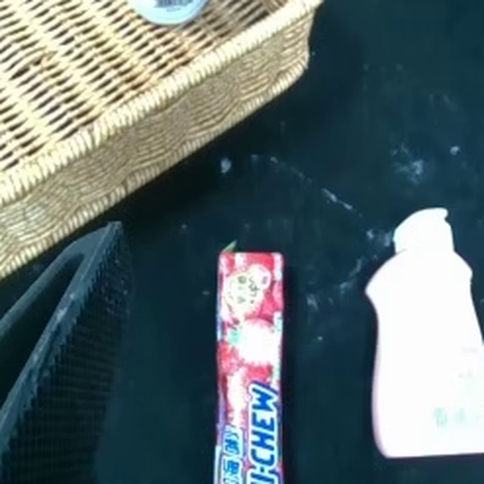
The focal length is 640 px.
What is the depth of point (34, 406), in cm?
8.0
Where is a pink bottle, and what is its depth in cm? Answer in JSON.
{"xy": [430, 361], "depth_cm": 28.0}
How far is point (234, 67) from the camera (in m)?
0.28
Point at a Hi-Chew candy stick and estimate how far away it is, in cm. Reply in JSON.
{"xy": [251, 394], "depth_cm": 27.4}
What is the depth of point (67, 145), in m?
0.24
